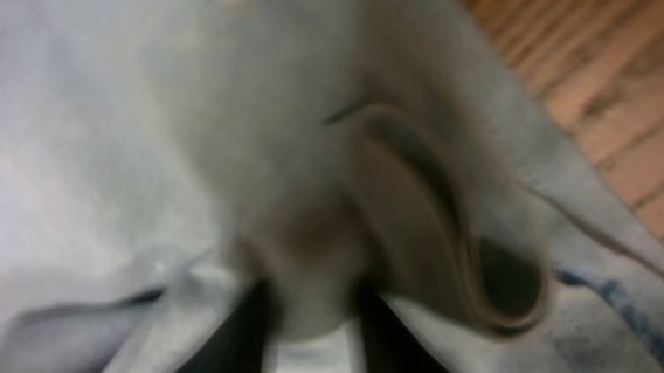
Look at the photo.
The gap between the jaw tips and the pale fabric seen at (327, 221) is about 2.2 cm.
